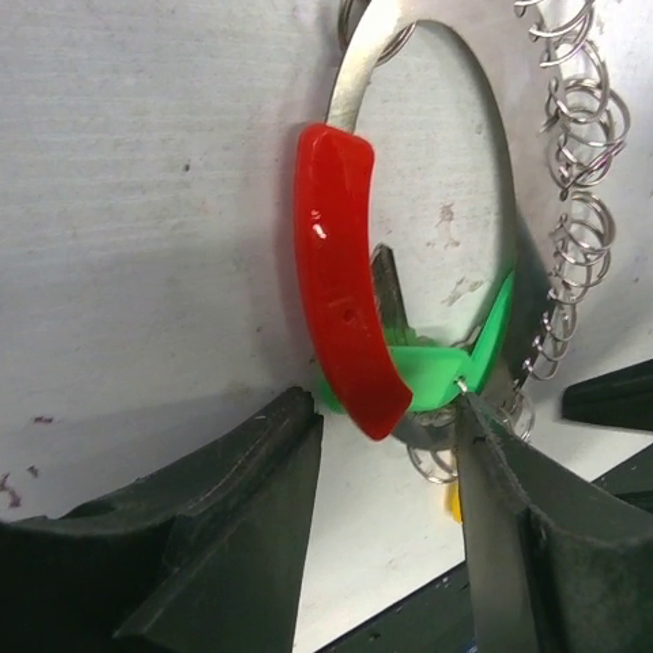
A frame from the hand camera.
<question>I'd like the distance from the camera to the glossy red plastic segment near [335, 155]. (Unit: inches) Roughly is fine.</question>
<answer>Around 5 inches.</answer>
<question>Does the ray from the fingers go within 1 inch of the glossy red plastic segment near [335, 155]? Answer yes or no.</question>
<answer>no</answer>
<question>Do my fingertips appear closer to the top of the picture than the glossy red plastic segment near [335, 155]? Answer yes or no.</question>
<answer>No.</answer>
